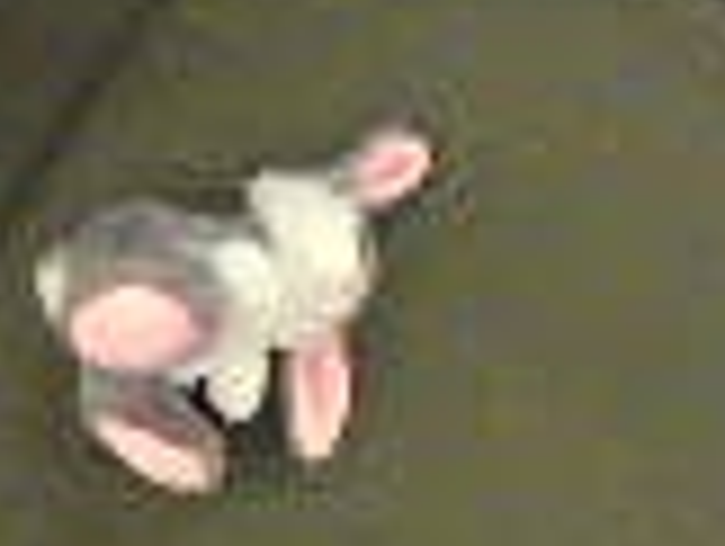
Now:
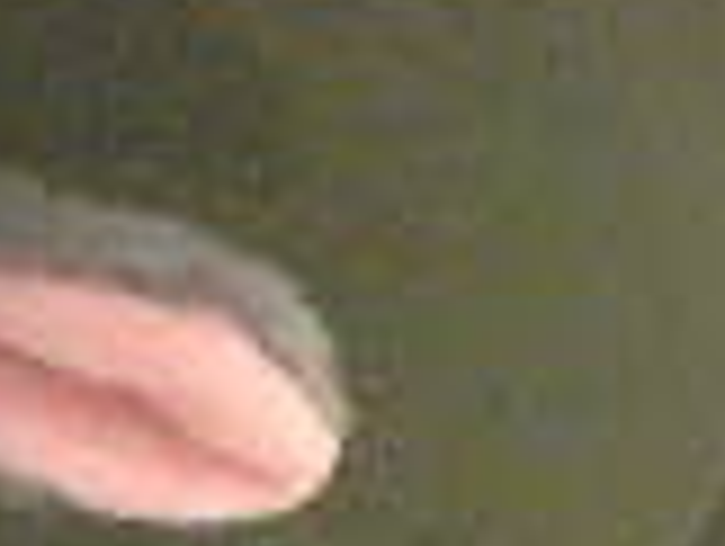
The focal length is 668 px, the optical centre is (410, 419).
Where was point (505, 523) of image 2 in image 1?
[701, 418]
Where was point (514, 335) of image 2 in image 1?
[676, 314]
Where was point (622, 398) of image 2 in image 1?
out of view
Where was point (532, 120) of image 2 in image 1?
[649, 192]
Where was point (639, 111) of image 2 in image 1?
[702, 157]
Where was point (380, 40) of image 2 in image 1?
[565, 181]
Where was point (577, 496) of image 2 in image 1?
out of view
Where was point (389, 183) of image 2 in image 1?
[594, 256]
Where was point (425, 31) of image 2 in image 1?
[583, 166]
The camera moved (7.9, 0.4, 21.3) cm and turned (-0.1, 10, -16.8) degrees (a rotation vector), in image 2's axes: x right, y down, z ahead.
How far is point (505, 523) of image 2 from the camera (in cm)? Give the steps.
Match in image 1: (701, 418)
Lens distortion: too large to triangulate
Depth by eye ≈ 27.2 cm
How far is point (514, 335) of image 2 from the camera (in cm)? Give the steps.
Match in image 1: (676, 314)
Lens distortion: too large to triangulate
Depth by eye ≈ 26.3 cm
